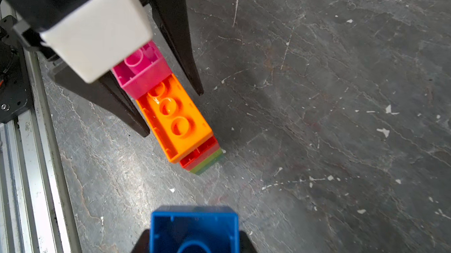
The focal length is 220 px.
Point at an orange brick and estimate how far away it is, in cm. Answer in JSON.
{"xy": [174, 119], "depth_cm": 14.9}
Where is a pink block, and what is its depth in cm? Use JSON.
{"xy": [141, 71], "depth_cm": 14.5}
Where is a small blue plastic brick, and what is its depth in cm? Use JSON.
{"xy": [194, 248], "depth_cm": 8.4}
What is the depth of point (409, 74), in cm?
24.7
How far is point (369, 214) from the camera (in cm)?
21.6
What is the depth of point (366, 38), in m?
0.27
